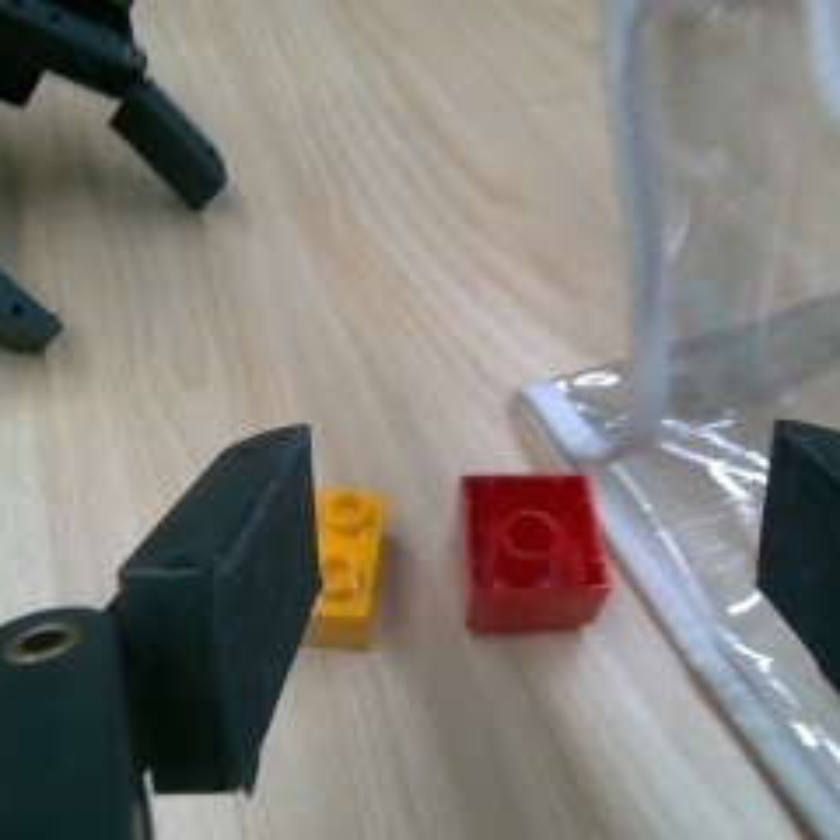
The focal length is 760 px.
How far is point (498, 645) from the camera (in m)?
0.18
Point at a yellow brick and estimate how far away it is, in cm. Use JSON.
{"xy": [351, 572], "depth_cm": 16.5}
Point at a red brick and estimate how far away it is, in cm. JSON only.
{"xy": [533, 547], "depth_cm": 18.0}
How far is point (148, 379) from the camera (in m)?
0.22
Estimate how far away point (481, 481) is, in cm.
18.2
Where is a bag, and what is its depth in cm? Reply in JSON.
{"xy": [827, 351], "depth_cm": 25.2}
